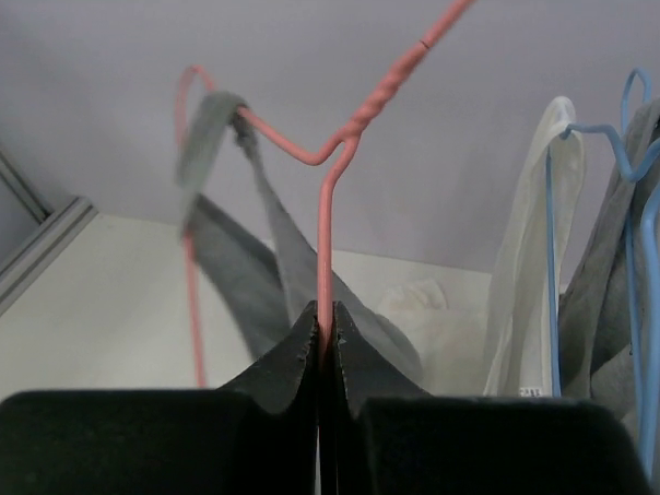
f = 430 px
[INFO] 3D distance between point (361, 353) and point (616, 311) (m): 0.246
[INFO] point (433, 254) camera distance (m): 0.651
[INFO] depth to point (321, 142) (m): 0.556
